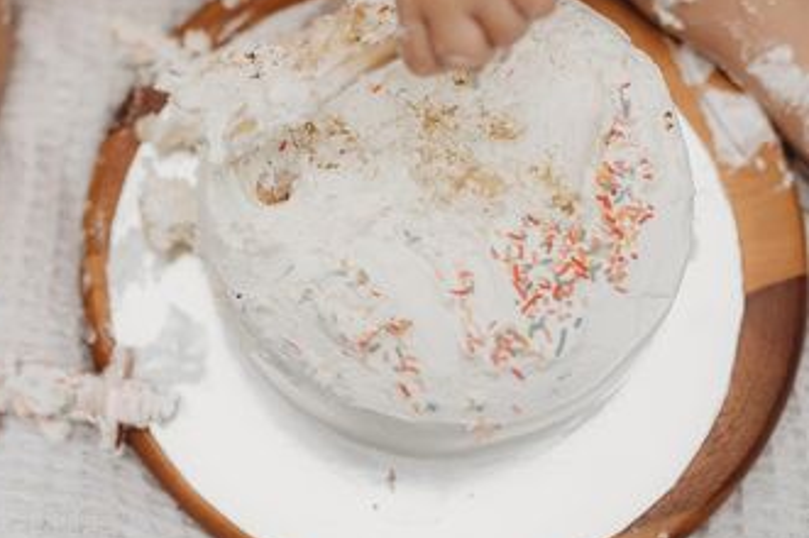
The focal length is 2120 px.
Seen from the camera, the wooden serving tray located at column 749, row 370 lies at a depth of 0.971 metres.
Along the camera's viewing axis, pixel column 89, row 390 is 0.986 metres out.
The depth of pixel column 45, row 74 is 1.082 metres.
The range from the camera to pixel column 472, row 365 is 0.872 metres.
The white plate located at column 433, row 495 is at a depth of 0.962 metres.
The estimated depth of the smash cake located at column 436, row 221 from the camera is 0.878 metres.
